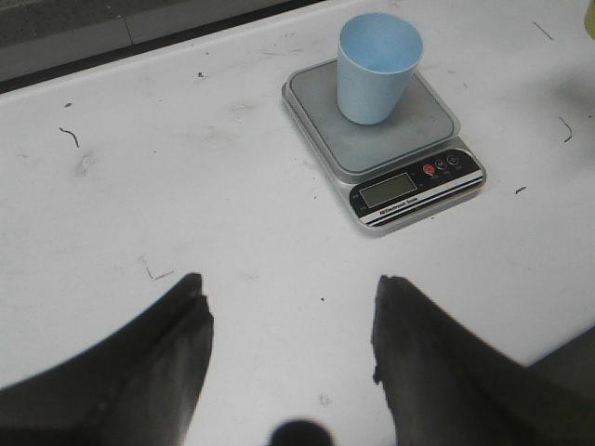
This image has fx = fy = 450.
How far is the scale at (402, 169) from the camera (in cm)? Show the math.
Actual span ≈ 14.6 cm
Edges: (325, 169), (441, 100)
Span in the image = √((441 − 325)² + (169 − 100)²) = 135 px
Depth = focal length × actual span ÷ span in the image = 450 × 14.6 ÷ 135 = 48.7 cm
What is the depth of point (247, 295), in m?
0.403
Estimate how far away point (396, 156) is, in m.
0.443
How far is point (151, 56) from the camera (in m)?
0.545
